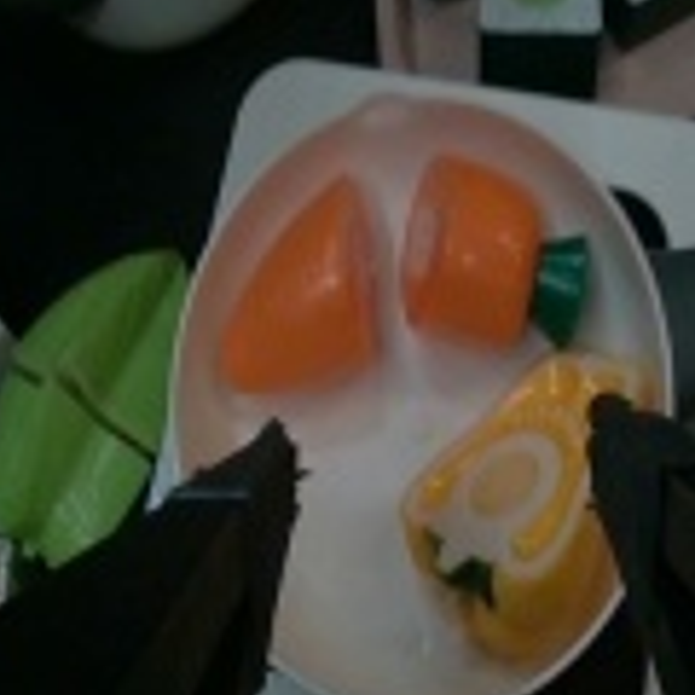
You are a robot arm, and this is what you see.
the green pea pod located at 72,390 depth: 24.2 cm
depth at the white pan located at 344,576: 21.2 cm
the spot at 333,361 distance from lens: 22.5 cm
the spot at 483,547 distance from viewpoint: 19.5 cm
distance camera to the spot at 269,379: 22.6 cm
